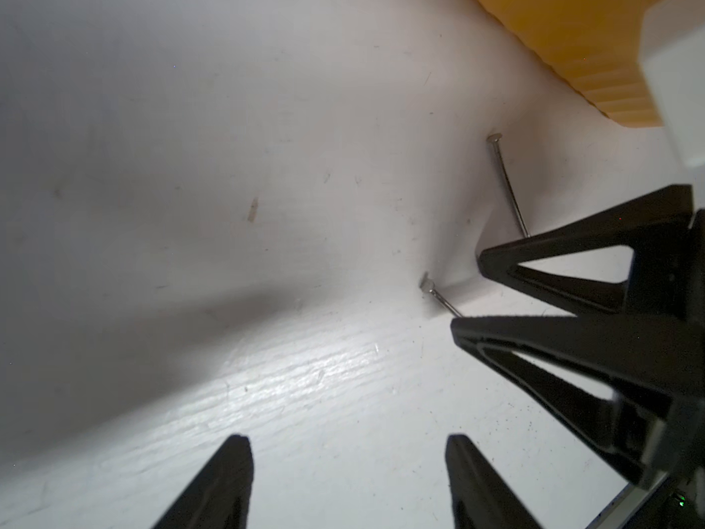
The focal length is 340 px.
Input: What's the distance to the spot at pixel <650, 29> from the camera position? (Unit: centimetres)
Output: about 7 cm
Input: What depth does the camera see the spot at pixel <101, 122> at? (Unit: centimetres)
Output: about 9 cm
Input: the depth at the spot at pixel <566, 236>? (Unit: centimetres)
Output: about 14 cm
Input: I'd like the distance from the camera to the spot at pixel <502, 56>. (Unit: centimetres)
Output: about 16 cm
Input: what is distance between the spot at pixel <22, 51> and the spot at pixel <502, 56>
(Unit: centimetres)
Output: about 18 cm
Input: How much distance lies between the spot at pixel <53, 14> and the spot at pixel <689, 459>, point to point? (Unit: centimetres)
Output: about 20 cm
